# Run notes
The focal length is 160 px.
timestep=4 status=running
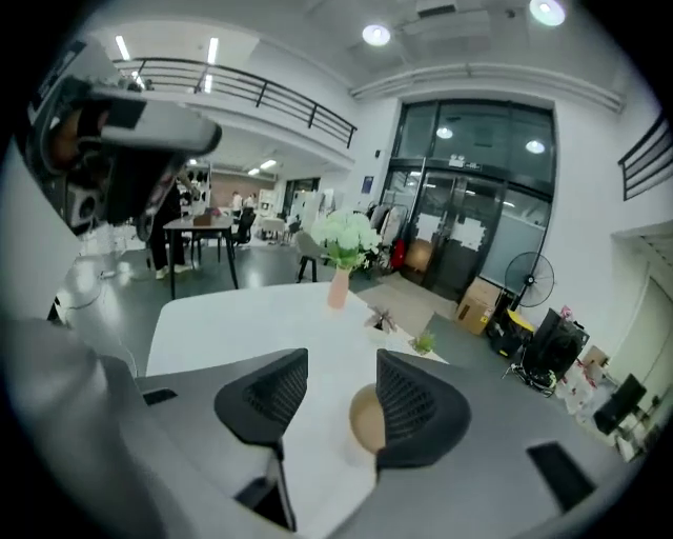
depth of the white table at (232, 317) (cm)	35
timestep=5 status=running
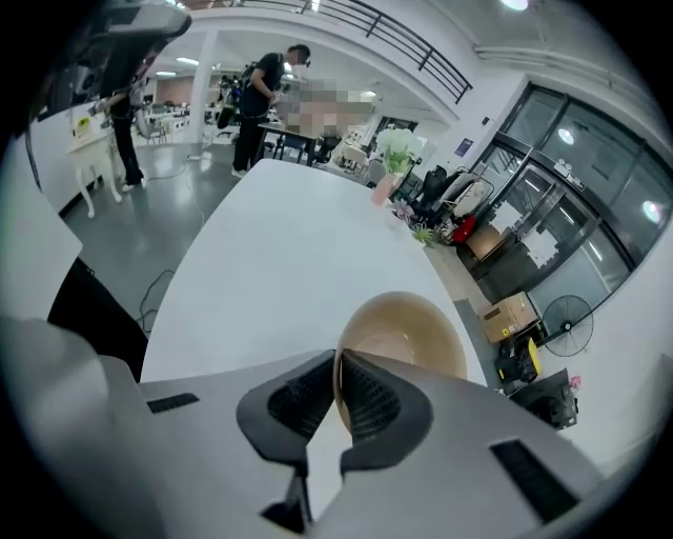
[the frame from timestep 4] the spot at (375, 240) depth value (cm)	37
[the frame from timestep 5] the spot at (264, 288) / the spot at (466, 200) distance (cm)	381
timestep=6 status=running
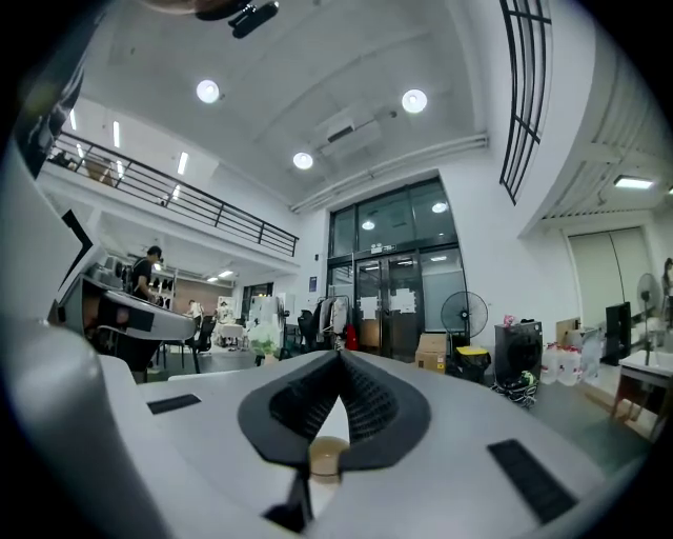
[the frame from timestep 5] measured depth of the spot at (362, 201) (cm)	59
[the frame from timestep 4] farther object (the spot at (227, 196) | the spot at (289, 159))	spot at (227, 196)
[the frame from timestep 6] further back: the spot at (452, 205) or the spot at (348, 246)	spot at (348, 246)
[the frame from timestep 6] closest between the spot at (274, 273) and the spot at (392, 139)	spot at (392, 139)
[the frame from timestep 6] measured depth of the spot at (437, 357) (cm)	225
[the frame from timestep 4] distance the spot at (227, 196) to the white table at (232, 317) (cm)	745
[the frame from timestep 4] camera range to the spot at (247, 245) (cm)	375
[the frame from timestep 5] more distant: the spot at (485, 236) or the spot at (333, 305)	spot at (485, 236)
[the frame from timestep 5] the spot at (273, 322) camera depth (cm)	21
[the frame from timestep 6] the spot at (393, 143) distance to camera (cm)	395
